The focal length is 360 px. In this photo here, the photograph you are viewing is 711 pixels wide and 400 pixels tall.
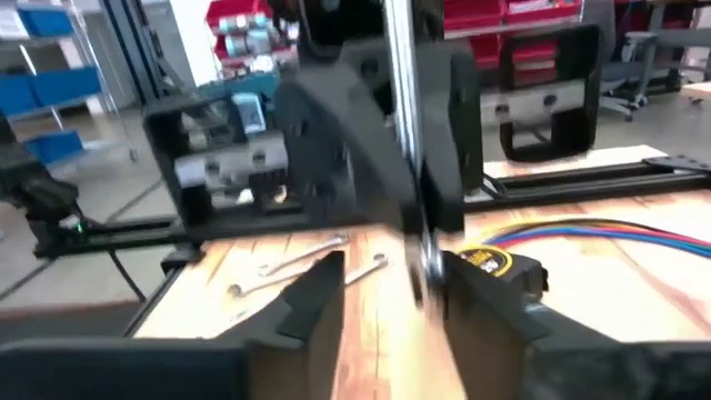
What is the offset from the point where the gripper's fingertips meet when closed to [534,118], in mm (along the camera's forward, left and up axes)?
(36, -62, 52)

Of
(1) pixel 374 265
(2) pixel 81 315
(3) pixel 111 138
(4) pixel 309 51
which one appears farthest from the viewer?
(3) pixel 111 138

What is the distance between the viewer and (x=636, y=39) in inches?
123.18

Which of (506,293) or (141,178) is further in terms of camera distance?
(141,178)

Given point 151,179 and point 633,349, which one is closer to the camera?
point 633,349

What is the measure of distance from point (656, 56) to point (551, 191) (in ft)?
12.748

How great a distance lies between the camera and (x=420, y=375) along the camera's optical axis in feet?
0.962

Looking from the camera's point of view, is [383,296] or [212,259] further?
[212,259]

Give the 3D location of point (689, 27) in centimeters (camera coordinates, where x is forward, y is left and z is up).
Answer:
(307.0, -285.6, 149.8)

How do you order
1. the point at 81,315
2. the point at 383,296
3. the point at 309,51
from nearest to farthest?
the point at 309,51 → the point at 383,296 → the point at 81,315

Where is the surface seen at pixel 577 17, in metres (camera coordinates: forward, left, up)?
(2.889, -1.788, 1.497)

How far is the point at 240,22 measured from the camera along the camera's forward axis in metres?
2.143

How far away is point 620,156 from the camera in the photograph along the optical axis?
1.966 ft

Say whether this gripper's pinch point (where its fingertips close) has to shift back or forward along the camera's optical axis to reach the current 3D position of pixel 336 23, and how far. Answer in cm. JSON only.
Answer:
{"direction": "forward", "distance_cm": 3.5}

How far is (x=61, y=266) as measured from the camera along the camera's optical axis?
2.091 m

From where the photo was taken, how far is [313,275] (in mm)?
85

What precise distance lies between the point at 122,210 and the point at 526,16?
354.1cm

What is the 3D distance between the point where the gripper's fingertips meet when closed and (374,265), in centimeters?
32.8

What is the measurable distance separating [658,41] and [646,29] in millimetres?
197

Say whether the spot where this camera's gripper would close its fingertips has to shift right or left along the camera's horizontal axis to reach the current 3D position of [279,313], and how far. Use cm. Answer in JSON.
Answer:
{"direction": "left", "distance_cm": 2.5}

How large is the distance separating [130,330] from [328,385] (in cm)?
40.5

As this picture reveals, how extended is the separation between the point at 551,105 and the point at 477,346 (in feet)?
0.358

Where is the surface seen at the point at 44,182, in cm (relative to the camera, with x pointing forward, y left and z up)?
(53.4, 46.9, 2.8)

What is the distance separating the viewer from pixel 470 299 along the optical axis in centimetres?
7.9

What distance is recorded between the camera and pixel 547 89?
141 mm

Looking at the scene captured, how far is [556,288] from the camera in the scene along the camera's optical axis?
1.176 ft

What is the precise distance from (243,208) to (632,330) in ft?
1.696
